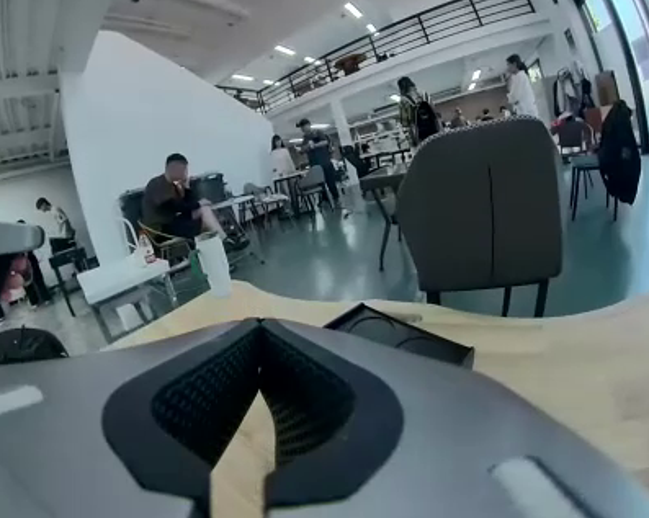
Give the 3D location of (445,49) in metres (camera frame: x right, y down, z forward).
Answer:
(2.750, -4.008, 3.835)

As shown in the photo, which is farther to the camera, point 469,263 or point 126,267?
point 126,267

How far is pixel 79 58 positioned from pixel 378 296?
3.110 metres

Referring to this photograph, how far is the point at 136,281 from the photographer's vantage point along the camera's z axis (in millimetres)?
1069

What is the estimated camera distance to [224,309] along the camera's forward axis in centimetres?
76.4

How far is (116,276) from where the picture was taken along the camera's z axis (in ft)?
3.587

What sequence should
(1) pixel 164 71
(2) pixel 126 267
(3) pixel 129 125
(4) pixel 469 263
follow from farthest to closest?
(1) pixel 164 71 > (3) pixel 129 125 > (2) pixel 126 267 > (4) pixel 469 263

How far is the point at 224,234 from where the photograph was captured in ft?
6.358

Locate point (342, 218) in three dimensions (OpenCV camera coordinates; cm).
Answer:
(25.6, -55.3, 340.9)

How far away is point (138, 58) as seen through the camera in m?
2.074

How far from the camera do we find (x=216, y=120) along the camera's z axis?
11.102 feet

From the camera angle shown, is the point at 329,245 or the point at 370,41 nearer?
the point at 329,245

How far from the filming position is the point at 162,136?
100.13 inches

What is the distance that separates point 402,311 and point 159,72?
4206mm

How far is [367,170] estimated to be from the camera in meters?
4.492

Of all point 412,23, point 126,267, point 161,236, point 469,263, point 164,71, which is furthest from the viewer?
point 412,23

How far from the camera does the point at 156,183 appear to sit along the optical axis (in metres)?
1.722

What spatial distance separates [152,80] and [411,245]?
3.935m

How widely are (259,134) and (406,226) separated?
15.029ft

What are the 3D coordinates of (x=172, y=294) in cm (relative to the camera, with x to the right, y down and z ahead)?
(-83.7, 23.9, 124.4)

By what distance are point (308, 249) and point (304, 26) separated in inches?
239.49

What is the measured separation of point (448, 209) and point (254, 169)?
415.5 cm

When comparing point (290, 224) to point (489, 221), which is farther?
point (290, 224)
